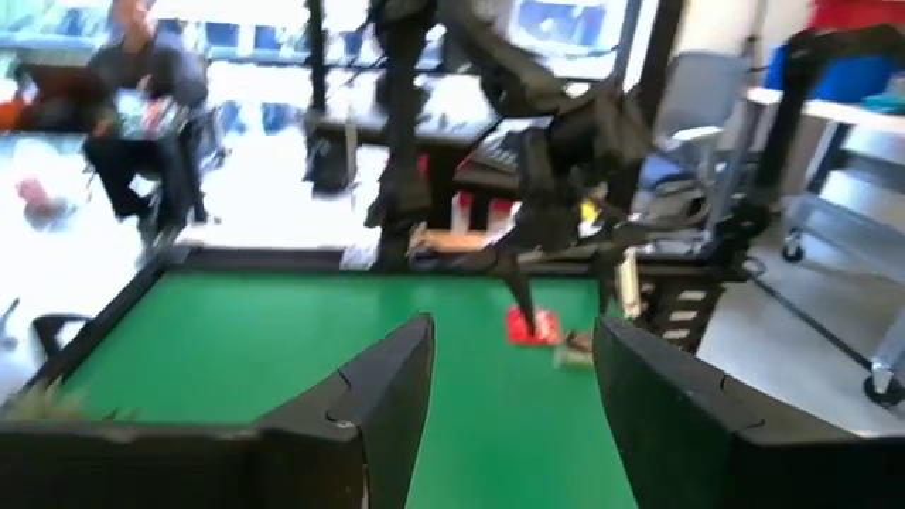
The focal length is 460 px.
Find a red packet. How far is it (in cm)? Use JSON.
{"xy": [547, 334], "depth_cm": 63.8}
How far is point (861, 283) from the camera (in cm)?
260.1
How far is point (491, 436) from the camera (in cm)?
48.3
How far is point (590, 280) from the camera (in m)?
0.787
